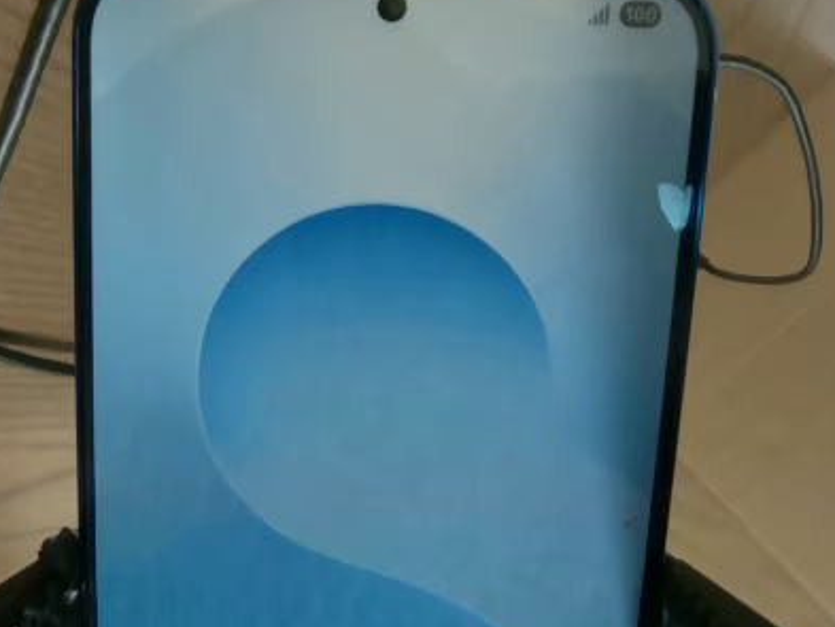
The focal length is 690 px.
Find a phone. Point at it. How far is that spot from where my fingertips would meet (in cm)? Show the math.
Where the fingertips would meet: pixel (363, 595), depth: about 9.5 cm
Phone: pixel (392, 149), depth: about 8.2 cm
Ahead = object depth - fingertip depth = 8.2 - 9.5 = -1.3 cm
Right of the fingertips: about 0.3 cm
Down from the fingertips: about -5.8 cm
Total distance = sqrt(ahead^2 + right^2 + down^2) = sqrt((-1.3)^2 + 0.3^2 + (-5.8)^2) = 6.0 cm
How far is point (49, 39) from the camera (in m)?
0.144
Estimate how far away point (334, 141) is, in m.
0.082
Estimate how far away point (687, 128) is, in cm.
8.0
